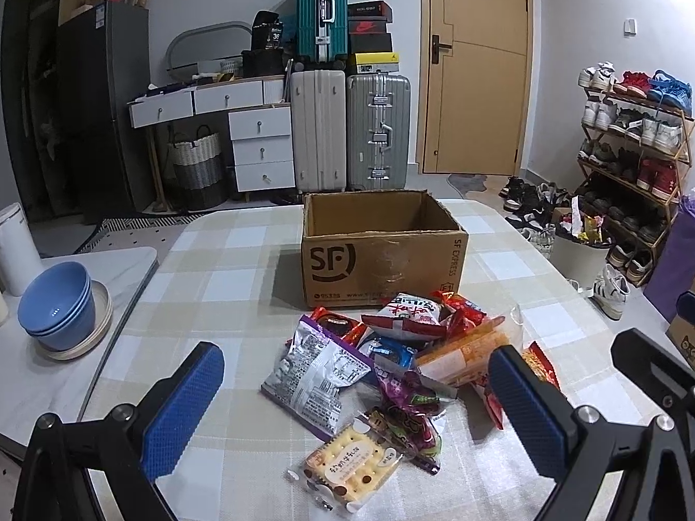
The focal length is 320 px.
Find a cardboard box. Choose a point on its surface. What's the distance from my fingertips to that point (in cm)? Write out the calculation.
Where the fingertips would meet: at (358, 336), depth ≈ 13.1 cm
Cardboard box: at (369, 247), depth ≈ 47.6 cm
Ahead = object depth - fingertip depth = 47.6 - 13.1 = 34.5 cm
Right of the fingertips ≈ 1.6 cm
Down from the fingertips ≈ -4.3 cm
Straight-line distance = √(ahead² + right² + down²) = √(34.5² + 1.6² + (-4.3)²) = 34.8 cm
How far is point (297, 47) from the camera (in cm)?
188.0
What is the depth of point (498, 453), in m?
0.277
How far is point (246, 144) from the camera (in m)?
2.061
